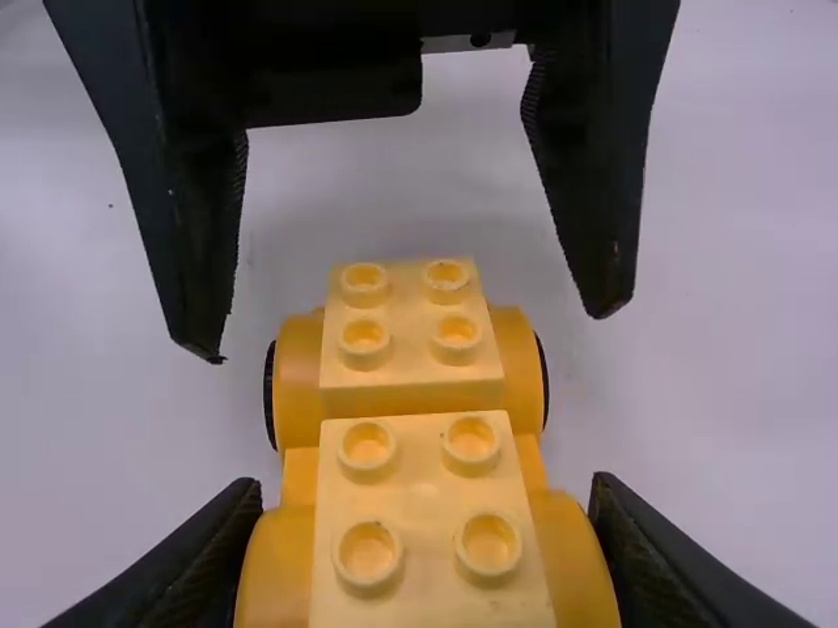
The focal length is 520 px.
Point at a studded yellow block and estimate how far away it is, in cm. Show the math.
Location: (426, 542)
Opposite edges: (316, 519), (530, 519)
Size in the image = 530 − 316 = 214 px
Real size ≈ 3.0 cm
Distance = focal length × real size / size in the image = 520 × 3.0 / 214 = 7.3 cm
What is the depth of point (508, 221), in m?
0.19
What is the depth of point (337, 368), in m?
0.09
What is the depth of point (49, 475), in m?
0.12
